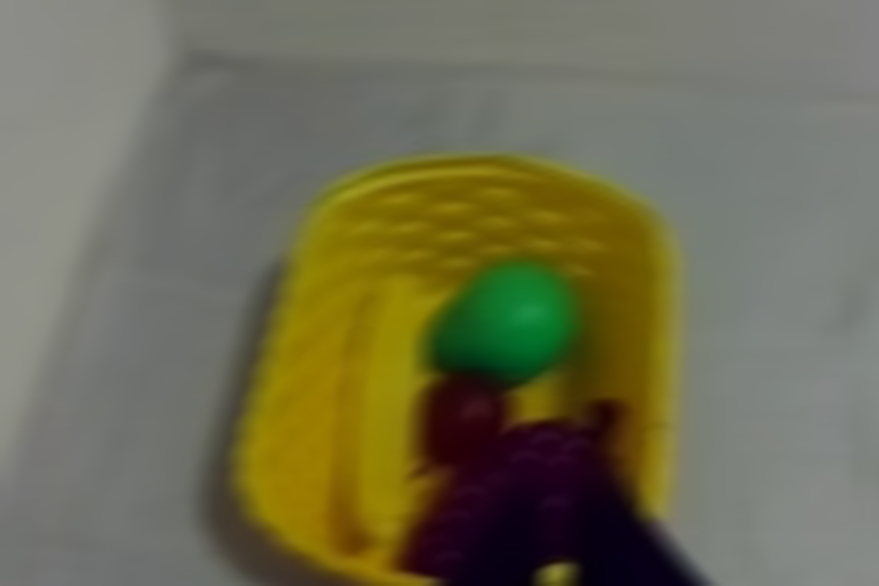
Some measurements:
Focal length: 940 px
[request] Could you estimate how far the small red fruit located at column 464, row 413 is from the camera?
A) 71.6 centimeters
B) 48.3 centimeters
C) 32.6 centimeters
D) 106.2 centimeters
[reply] B
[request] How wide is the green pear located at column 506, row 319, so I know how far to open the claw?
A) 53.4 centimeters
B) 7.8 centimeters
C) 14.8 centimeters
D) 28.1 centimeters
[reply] B
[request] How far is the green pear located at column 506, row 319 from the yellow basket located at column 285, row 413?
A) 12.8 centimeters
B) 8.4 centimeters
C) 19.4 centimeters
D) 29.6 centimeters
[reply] A
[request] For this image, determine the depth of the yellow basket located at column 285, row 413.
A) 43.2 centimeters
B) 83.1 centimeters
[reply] A
